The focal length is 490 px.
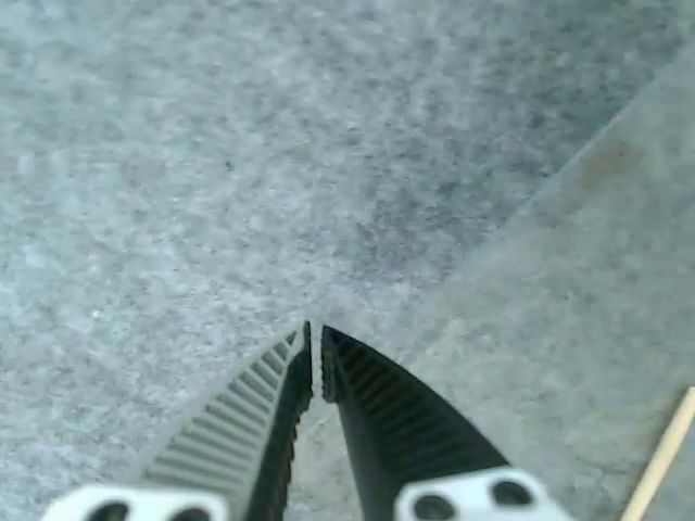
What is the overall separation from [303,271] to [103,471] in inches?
4.46

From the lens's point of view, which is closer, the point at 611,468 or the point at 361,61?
the point at 361,61

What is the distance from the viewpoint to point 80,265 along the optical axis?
145mm

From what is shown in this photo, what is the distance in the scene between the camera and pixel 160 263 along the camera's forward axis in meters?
0.145

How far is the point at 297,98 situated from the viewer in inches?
4.96

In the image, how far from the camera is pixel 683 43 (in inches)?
4.78

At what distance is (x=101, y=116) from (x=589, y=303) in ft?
0.496

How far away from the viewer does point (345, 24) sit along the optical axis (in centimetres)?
11.9

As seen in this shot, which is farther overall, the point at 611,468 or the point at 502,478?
the point at 611,468

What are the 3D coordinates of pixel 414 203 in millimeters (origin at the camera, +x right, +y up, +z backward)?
(19, 16, -139)

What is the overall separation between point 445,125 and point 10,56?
0.110 metres

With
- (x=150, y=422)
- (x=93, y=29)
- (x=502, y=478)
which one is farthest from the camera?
(x=150, y=422)

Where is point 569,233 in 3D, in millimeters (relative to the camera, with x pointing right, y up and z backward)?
(66, 8, -144)

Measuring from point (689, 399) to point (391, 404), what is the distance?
0.140 m

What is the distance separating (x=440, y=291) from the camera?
15.2cm

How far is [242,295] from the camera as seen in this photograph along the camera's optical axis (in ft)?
0.496

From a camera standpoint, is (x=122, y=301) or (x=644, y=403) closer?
(x=122, y=301)

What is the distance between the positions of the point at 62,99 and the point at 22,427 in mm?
118

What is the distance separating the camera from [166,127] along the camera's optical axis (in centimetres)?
12.8

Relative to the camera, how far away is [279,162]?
13.3 centimetres

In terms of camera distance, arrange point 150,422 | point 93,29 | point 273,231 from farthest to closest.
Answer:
point 150,422
point 273,231
point 93,29

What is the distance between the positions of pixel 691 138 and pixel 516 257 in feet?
0.180

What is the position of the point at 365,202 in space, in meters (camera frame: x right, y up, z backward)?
(0.005, 0.016, -0.139)
